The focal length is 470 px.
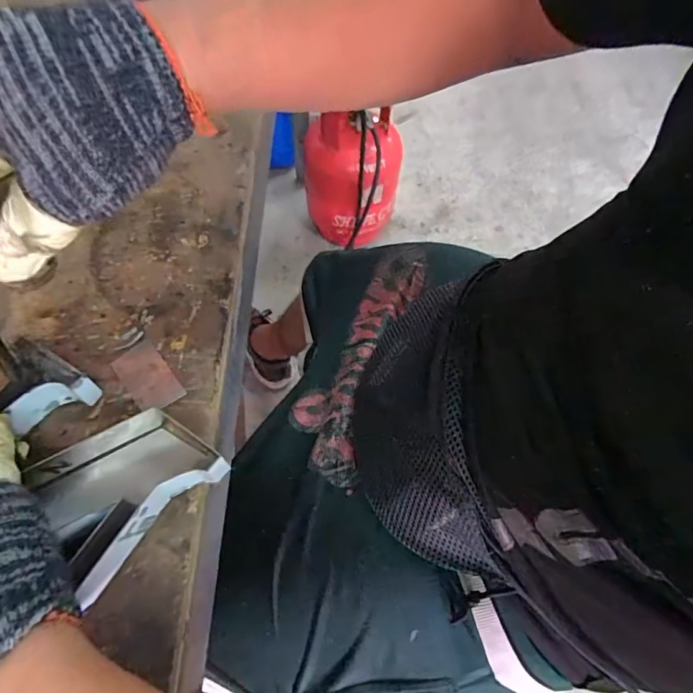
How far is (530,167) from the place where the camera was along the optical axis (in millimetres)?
1454

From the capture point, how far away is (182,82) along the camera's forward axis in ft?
0.643

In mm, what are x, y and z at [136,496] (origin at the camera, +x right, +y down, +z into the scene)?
(-109, 78, 241)

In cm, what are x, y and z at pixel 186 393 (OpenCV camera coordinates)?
(-9.3, 2.7, 27.0)

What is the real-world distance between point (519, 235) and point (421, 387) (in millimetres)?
1176

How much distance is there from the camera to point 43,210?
0.623ft

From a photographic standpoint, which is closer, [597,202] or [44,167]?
[44,167]

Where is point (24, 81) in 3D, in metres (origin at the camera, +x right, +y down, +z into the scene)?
(-0.113, -0.093, 0.164)

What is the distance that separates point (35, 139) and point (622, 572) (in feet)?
1.075

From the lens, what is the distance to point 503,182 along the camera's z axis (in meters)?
1.434

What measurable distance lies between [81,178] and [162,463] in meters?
0.145

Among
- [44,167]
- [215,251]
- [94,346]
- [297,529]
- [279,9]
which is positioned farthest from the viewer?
[297,529]

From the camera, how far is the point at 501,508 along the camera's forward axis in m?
0.291

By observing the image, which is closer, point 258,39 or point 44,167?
point 44,167

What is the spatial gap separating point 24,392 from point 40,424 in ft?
0.088

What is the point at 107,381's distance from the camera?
0.891 ft

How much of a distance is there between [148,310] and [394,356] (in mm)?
203

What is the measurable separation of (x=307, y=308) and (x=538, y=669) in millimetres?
480

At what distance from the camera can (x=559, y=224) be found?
54.16 inches

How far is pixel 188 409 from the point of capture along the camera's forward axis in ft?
0.870

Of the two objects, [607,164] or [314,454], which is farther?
[607,164]

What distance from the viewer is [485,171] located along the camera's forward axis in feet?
4.756

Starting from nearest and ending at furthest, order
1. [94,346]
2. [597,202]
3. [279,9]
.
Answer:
[279,9]
[94,346]
[597,202]
